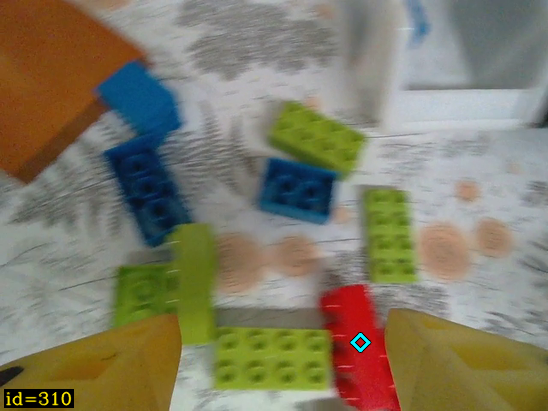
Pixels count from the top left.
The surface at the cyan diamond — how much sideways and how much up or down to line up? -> right 0.043 m, down 0.072 m
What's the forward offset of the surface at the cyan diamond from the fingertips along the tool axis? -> 0.059 m
